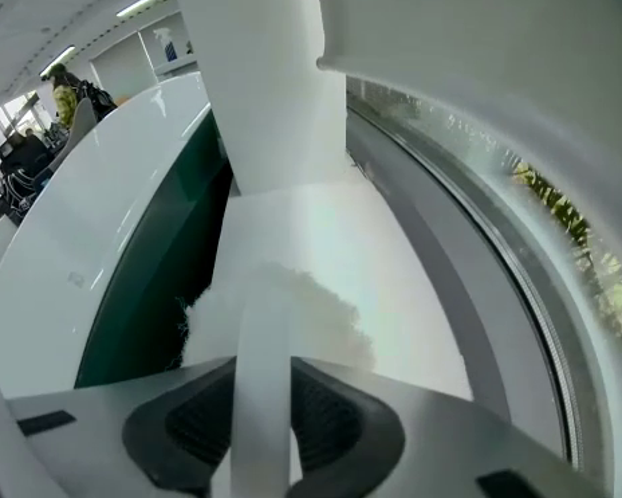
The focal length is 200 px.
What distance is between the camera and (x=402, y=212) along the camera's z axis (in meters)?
0.272

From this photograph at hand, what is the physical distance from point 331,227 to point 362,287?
100 millimetres

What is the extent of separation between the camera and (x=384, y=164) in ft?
1.000

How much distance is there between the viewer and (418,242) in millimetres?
245

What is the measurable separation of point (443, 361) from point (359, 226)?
0.634 feet

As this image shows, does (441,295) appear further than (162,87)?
No

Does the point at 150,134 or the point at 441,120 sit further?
the point at 150,134

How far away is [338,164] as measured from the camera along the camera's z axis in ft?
1.122

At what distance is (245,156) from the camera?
304mm

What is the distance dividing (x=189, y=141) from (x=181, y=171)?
0.193 feet

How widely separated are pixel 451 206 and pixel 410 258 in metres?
0.084

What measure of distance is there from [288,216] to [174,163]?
187 mm

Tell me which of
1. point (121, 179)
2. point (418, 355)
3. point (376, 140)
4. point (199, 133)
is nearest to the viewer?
point (418, 355)

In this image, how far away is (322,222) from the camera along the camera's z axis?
11.74 inches

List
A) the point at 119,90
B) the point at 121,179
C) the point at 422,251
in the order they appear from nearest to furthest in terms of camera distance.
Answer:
the point at 422,251, the point at 121,179, the point at 119,90

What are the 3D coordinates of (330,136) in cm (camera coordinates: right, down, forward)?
(3.6, -18.1, 30.8)

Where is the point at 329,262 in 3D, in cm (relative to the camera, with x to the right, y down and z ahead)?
(2.3, 1.7, 25.5)

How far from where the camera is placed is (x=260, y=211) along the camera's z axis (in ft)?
1.055

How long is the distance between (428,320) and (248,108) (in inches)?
14.07

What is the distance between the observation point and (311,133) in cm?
30.0

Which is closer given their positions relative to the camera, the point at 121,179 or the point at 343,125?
the point at 343,125

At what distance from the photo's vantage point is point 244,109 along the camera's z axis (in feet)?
0.831

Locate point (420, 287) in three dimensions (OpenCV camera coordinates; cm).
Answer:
(12.7, 4.4, 22.6)
